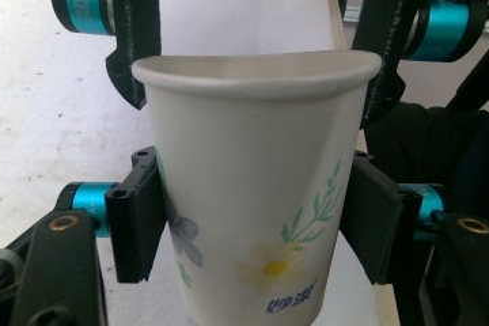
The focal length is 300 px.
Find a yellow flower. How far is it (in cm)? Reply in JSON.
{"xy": [276, 269], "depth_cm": 7.5}
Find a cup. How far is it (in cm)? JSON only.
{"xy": [256, 114], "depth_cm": 5.4}
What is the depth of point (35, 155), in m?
0.19
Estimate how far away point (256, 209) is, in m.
0.07
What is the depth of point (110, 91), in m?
0.21
